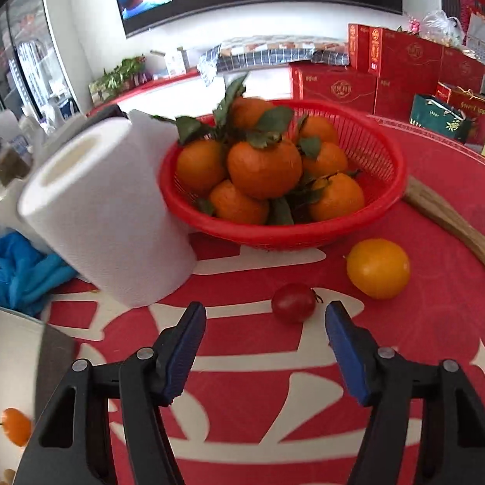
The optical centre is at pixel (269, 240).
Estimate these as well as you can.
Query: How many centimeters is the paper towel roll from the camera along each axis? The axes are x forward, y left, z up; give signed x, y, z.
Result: (8.9, 7.2, 1.2)
